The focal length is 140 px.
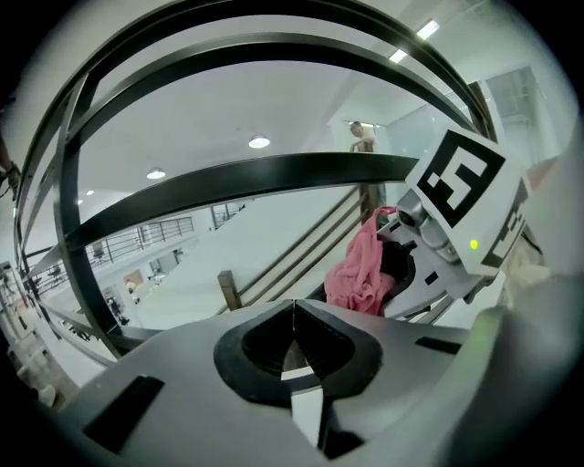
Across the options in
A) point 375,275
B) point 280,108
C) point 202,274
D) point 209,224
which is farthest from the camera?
point 209,224

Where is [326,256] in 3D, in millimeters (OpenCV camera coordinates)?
(457, 351, 1845)

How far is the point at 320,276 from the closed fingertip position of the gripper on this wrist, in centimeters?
189.3

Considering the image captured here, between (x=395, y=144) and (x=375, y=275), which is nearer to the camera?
(x=375, y=275)

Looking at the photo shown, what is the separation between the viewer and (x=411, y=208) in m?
0.103

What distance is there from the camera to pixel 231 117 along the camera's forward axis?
3.102m

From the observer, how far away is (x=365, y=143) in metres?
1.571

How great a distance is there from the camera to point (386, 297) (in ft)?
0.410

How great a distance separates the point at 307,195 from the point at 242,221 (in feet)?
2.926

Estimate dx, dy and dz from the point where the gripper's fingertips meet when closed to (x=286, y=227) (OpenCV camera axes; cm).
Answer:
(-8.3, -10.1, 163.0)

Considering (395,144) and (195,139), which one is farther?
(195,139)

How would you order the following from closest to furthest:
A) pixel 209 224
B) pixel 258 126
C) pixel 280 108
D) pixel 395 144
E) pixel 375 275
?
1. pixel 375 275
2. pixel 395 144
3. pixel 280 108
4. pixel 258 126
5. pixel 209 224

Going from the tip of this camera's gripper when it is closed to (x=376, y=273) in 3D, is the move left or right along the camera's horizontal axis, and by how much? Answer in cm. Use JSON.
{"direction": "right", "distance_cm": 8.3}

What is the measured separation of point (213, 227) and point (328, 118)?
7568mm

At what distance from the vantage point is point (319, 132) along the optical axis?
283.7 cm

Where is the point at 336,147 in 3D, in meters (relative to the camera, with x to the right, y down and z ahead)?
(0.944, -1.835, 2.664)

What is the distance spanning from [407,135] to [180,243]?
8.931 metres

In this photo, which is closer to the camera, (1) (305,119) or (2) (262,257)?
(2) (262,257)

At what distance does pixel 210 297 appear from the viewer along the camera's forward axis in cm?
170.5

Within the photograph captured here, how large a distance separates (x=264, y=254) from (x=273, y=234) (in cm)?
28.8

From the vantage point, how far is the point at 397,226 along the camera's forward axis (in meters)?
0.142

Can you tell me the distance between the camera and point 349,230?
184.7 centimetres

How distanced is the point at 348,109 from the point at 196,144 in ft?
16.110

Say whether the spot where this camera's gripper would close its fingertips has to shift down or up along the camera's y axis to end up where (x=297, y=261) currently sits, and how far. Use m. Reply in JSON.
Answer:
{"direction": "down", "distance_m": 0.345}

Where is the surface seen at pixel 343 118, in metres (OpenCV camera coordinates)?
(1.161, -2.602, 2.532)

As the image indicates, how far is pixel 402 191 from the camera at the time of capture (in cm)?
287.5

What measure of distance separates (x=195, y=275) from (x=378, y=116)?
510.7cm
